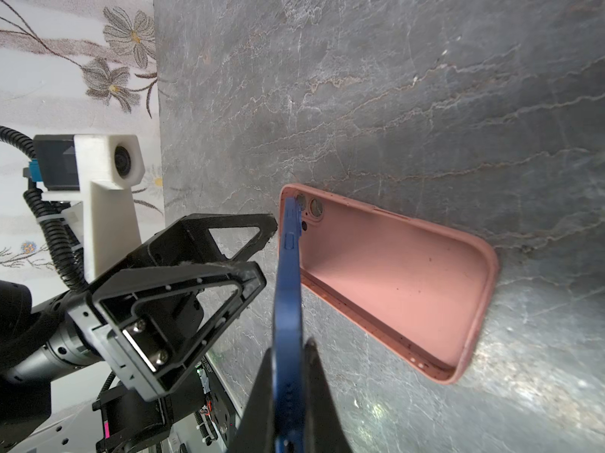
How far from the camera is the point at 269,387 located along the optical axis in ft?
0.240

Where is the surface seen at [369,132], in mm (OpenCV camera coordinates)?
(41, -54, 159)

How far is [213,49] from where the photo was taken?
0.999 ft

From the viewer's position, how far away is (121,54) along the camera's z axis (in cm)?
50.2

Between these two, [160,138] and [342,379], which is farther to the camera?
[160,138]

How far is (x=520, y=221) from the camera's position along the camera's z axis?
0.367 ft

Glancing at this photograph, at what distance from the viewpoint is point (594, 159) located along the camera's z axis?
9.5 cm

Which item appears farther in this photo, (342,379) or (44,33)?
(44,33)

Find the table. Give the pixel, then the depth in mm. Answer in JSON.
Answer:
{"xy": [428, 97], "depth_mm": 131}

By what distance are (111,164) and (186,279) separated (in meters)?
0.082

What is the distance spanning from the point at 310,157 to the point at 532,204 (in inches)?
5.25

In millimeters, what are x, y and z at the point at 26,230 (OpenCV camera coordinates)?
(-540, 6, 476)

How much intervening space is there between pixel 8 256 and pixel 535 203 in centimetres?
75.4

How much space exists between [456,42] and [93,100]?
0.641m

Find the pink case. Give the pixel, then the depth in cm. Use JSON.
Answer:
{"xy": [408, 282], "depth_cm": 15.2}

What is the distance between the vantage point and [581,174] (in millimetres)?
97

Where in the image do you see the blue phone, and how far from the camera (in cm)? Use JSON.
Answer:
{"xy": [287, 282], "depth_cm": 7.8}

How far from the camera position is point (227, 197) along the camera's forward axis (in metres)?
0.322

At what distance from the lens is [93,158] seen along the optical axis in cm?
14.3
